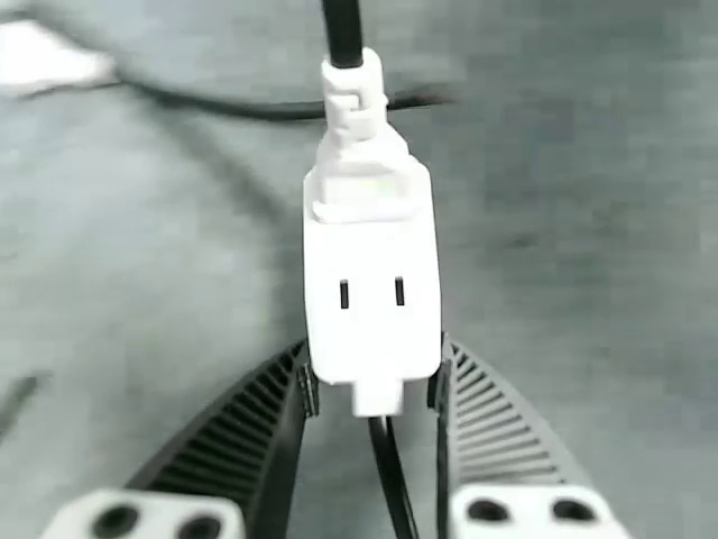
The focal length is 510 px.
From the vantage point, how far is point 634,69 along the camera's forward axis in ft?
0.428

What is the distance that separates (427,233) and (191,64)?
11.2 cm

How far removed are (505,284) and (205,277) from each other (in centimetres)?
9.3

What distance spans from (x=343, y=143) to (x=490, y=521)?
7.0cm

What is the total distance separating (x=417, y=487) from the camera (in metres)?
0.140

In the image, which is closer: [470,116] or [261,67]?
[470,116]

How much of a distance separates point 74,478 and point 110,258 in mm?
76

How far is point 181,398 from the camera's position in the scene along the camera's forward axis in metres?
0.162

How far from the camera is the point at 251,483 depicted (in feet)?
0.273

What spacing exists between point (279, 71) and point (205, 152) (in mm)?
36

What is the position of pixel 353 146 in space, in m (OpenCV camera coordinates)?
(-0.001, -0.024, 0.100)

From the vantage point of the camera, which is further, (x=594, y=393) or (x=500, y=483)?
(x=594, y=393)

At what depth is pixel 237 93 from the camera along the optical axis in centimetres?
16.5

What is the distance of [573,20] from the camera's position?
0.136 metres

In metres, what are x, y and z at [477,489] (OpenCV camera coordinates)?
(0.018, 0.032, 0.076)

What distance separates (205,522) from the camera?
0.072 m

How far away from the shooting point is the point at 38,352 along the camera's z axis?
18.3cm

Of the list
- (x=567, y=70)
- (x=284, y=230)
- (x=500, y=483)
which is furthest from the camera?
(x=284, y=230)

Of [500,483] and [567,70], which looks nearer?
[500,483]

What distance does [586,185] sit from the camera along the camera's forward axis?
13.2 cm

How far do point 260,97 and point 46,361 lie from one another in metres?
0.120

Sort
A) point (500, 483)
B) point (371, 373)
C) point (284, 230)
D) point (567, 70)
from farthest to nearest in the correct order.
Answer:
point (284, 230)
point (567, 70)
point (371, 373)
point (500, 483)

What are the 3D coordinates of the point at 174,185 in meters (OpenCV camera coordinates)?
(-0.062, -0.028, 0.170)
